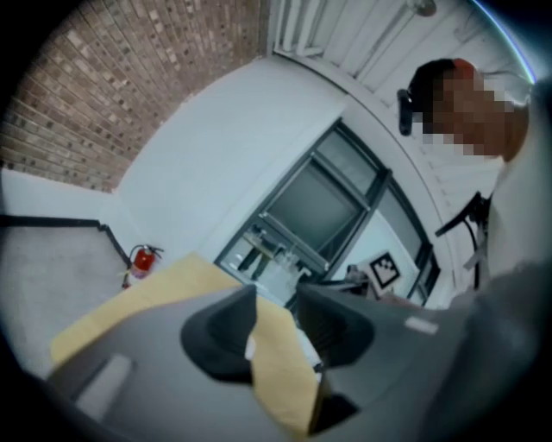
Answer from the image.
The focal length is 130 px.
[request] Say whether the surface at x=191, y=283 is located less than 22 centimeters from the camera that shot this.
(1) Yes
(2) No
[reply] 2
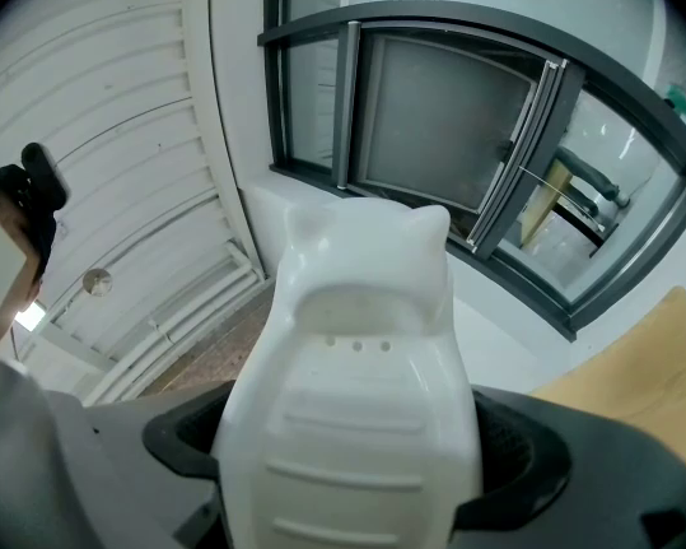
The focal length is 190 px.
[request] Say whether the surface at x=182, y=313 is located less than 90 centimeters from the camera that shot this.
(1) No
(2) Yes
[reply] 1
